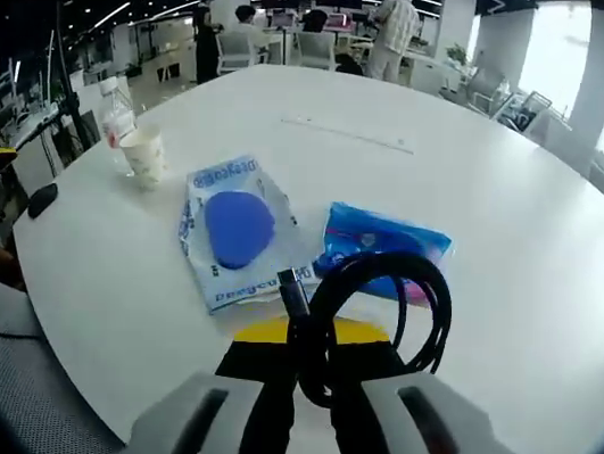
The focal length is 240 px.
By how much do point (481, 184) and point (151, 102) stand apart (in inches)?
153.87

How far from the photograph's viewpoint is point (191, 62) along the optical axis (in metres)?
3.15

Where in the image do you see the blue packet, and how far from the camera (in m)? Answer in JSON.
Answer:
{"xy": [382, 245], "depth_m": 0.235}

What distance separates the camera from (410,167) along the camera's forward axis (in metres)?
0.37

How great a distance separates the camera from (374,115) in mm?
526

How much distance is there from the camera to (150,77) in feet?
11.80

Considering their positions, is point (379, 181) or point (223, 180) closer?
point (223, 180)

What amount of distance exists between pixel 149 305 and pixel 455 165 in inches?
21.04

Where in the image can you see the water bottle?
(116, 106)

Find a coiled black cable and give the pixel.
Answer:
(382, 310)

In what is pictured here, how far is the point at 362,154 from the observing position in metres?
0.39

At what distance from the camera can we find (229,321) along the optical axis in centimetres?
19.8

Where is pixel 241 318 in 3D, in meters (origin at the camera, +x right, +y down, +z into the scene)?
(-0.054, 0.082, 0.201)

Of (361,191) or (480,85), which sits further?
(480,85)

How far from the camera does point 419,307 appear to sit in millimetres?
208

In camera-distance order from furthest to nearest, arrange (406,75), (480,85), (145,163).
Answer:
(406,75) > (480,85) > (145,163)

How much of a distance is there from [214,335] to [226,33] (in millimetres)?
3149

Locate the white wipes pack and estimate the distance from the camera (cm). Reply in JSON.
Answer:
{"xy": [228, 237], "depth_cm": 24.9}

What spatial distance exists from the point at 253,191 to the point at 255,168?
0.04m

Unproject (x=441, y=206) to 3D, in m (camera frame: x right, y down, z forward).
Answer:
(0.205, -0.028, 0.310)

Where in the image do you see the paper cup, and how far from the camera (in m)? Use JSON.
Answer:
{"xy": [146, 156], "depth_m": 0.271}

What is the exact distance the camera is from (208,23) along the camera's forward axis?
2165mm
